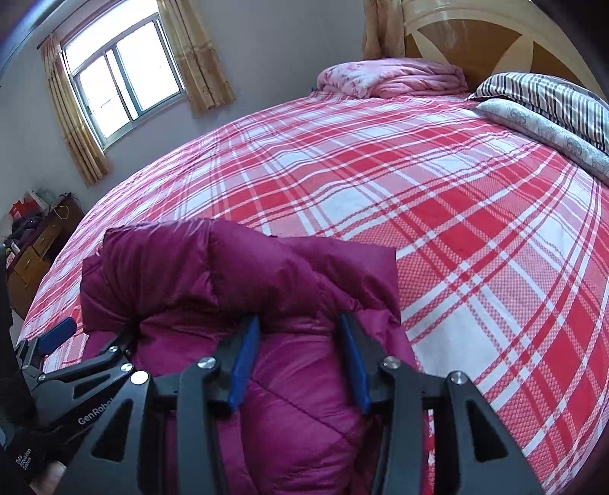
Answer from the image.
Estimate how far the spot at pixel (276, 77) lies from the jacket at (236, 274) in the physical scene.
209.7 centimeters
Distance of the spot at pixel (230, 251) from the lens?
10.7 centimeters
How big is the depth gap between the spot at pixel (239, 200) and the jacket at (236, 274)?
18.5 centimeters
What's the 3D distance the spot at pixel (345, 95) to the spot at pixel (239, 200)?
71.1 centimeters
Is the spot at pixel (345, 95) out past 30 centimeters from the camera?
yep
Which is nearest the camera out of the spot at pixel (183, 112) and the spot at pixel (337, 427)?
the spot at pixel (337, 427)
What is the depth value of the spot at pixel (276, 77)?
151.6 centimeters
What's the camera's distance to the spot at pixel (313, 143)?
38.5 centimeters
